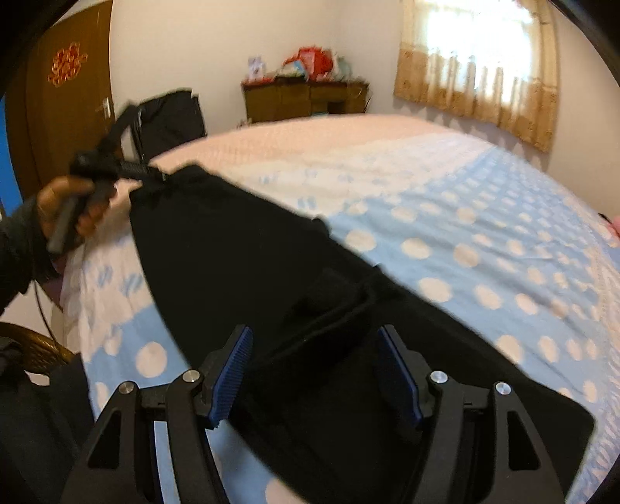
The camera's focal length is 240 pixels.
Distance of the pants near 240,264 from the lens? 19 cm.
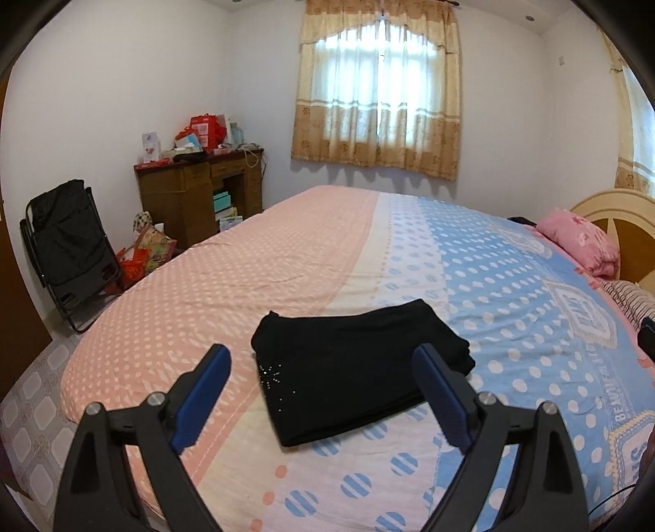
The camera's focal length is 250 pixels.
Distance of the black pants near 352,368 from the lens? 28 cm.
